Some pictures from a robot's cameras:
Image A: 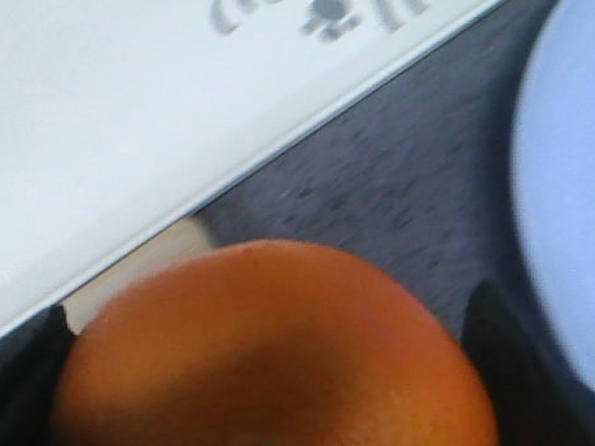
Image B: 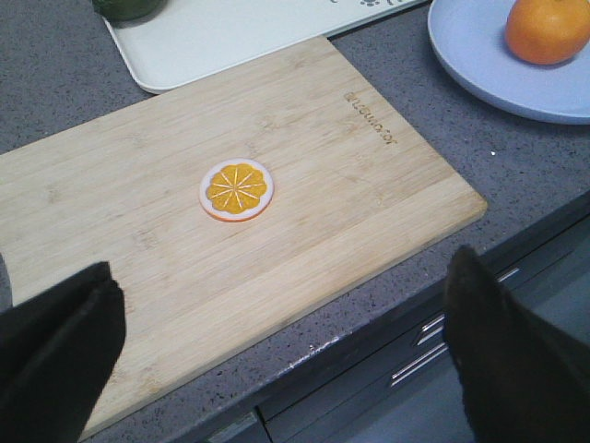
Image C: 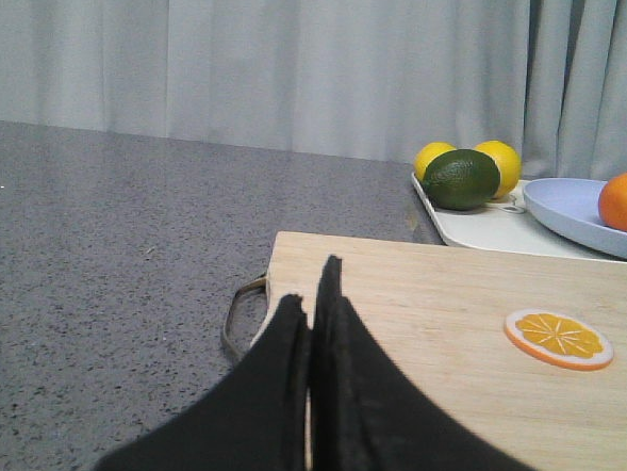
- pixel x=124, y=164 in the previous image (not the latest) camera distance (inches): 14.4
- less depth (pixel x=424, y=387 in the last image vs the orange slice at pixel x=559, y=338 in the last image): pixel x=424, y=387 in the last image
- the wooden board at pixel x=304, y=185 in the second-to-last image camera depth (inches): 13.9
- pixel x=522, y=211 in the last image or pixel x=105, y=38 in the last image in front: pixel x=522, y=211 in the last image
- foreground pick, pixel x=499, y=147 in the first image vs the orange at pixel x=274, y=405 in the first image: orange at pixel x=274, y=405 in the first image
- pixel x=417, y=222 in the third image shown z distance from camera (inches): 20.6
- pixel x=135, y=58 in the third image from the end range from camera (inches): 9.4
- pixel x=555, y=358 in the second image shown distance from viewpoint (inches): 2.7
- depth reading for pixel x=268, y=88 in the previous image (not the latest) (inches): 16.3
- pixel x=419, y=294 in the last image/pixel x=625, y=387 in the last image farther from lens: pixel x=419, y=294 in the last image
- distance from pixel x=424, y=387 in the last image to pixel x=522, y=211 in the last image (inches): 15.6
